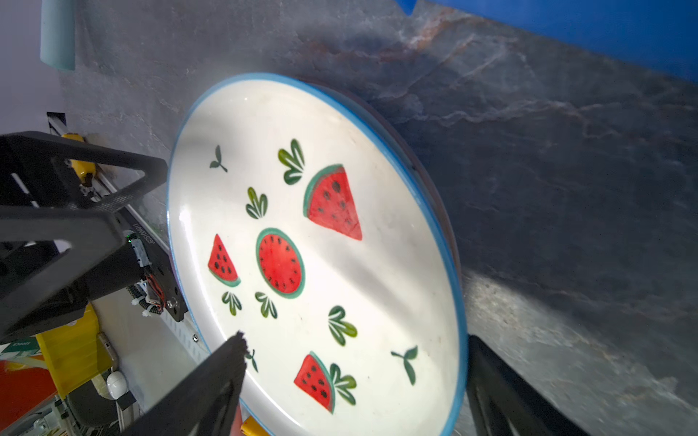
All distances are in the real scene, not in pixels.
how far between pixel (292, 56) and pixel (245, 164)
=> 0.067 metres
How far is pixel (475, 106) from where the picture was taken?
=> 0.105 metres
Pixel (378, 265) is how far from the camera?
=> 0.105 metres
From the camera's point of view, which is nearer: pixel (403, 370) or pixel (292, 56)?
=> pixel (403, 370)
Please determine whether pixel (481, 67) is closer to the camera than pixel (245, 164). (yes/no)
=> yes
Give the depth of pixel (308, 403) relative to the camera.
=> 0.155 metres
